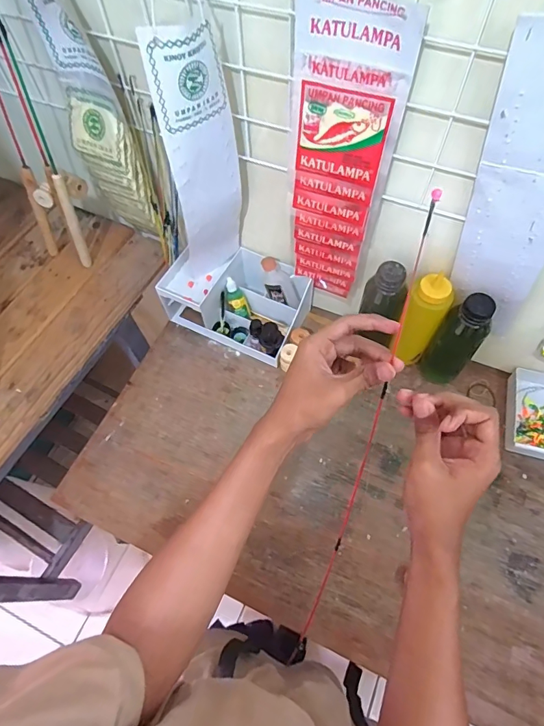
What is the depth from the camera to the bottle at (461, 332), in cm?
66.0
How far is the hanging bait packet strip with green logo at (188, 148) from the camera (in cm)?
58.2
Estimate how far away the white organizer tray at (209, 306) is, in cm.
76.7
